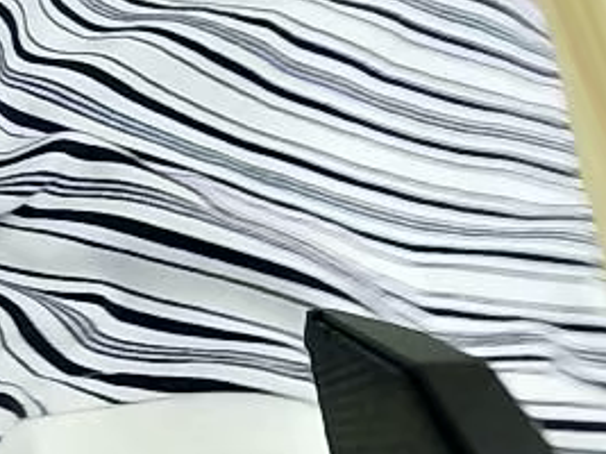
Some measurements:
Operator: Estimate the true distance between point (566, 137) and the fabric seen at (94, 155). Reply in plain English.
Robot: Around 239 mm.
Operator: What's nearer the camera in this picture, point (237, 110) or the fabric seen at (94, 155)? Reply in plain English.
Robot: The fabric seen at (94, 155) is the nearer one.
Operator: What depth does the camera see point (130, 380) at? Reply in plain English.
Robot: Its depth is about 150 mm.
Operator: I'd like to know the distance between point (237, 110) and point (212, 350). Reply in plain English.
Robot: I get 80 mm.
